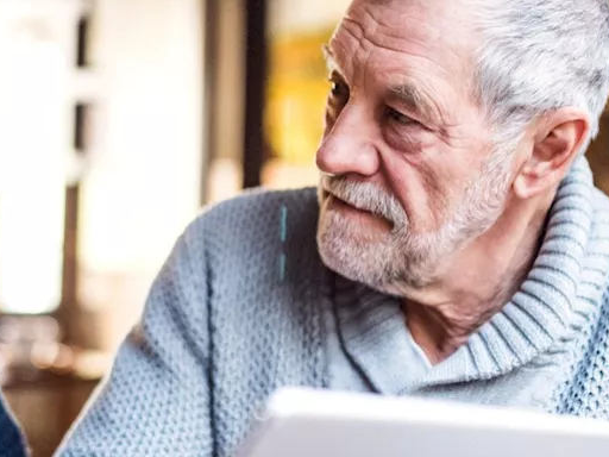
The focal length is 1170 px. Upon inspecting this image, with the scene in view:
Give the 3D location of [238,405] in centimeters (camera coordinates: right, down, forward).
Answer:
(-9, 23, 153)

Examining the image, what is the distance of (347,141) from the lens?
4.67 feet

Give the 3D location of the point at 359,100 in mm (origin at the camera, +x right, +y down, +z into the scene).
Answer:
(66, -155, 1438)

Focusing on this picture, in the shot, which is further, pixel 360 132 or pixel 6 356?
pixel 6 356

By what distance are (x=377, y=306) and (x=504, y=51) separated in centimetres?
35

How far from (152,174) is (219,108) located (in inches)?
26.5

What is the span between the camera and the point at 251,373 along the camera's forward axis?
153cm

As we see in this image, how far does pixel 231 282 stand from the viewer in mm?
1575

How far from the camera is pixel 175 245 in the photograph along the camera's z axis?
1624mm

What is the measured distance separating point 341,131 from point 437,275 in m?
0.21

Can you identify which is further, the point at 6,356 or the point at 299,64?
the point at 299,64

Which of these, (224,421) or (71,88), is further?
(71,88)

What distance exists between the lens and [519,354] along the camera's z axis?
1427mm

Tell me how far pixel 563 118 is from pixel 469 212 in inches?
6.5

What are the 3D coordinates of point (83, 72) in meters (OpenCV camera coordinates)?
(-1.12, -0.80, 5.88)

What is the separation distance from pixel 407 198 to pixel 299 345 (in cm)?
25

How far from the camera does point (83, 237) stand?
624 cm

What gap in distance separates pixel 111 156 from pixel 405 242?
17.3 feet

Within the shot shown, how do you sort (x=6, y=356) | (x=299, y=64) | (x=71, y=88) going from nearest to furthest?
(x=6, y=356) < (x=71, y=88) < (x=299, y=64)

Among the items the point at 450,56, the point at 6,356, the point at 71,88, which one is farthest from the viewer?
the point at 71,88

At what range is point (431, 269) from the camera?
56.9 inches

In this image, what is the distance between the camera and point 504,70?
1412mm

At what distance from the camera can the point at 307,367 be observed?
1.53m
